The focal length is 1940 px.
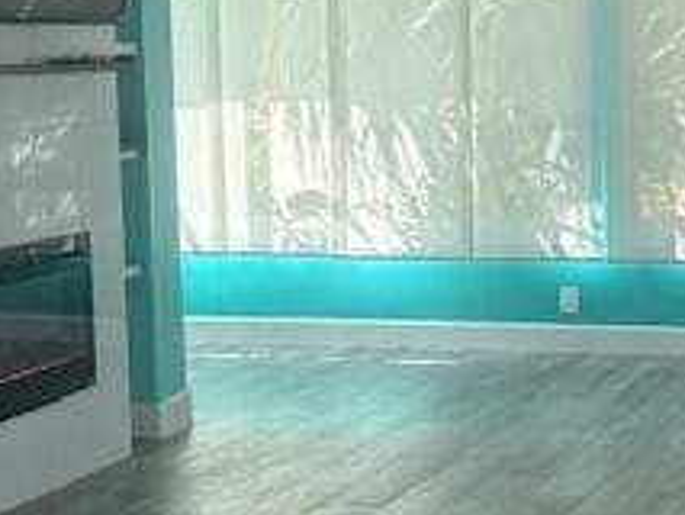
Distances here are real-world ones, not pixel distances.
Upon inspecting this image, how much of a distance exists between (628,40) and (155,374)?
121 inches

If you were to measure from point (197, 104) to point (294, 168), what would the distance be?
636 millimetres

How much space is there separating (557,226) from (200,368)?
72.6 inches

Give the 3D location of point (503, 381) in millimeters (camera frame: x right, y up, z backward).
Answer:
(709, -545, -8506)

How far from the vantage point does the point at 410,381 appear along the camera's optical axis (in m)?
8.59

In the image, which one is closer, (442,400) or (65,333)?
(65,333)

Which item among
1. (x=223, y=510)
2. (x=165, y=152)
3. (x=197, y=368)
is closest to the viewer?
(x=223, y=510)

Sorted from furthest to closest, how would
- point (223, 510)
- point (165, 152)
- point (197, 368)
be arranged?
point (197, 368) > point (165, 152) > point (223, 510)

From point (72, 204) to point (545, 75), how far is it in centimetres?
332

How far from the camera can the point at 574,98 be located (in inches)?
364

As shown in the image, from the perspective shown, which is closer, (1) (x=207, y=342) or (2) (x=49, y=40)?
(2) (x=49, y=40)

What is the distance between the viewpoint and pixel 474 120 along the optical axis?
9.45 metres

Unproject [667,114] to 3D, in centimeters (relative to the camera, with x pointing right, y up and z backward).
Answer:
(153, 68, -907)

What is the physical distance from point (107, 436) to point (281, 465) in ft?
2.04

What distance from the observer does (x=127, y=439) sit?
7058 mm

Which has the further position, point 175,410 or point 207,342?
point 207,342

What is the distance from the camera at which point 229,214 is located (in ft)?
32.9

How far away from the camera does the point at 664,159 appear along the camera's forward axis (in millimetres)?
9098

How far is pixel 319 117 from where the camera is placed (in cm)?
979

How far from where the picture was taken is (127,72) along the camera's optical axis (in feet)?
23.7

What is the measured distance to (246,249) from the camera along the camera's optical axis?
10013mm

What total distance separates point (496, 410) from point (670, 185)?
1840mm

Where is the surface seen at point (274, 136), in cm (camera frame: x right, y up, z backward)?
(-34, 62, -992)
